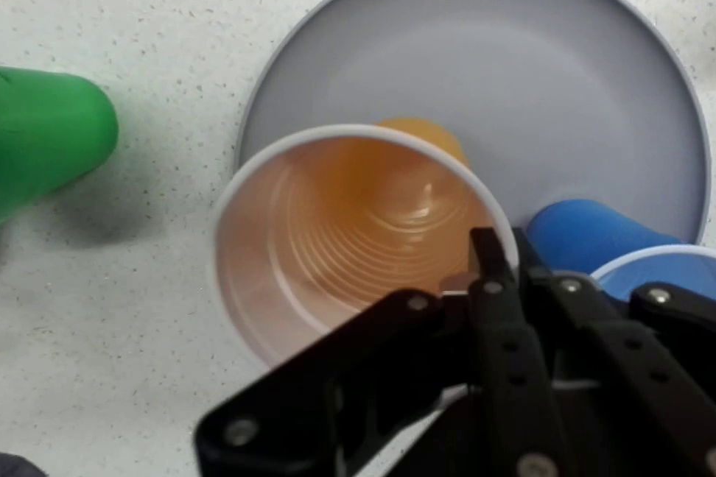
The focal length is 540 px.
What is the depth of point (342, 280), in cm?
22.0
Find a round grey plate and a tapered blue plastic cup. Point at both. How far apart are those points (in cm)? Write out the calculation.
Round grey plate: at (474, 40), depth ≈ 29.2 cm
Tapered blue plastic cup: at (589, 240), depth ≈ 23.6 cm
Difference in the image plane ≈ 11.4 cm
Depth difference = 29.2 − 23.6 = 5.6 cm
Straight-line distance = √(difference in the image plane² + depth difference²) = √(11.4² + 5.6²) = 12.7 cm
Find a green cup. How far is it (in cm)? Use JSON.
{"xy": [23, 129], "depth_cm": 23.3}
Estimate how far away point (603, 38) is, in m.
0.282
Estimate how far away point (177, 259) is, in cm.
34.4
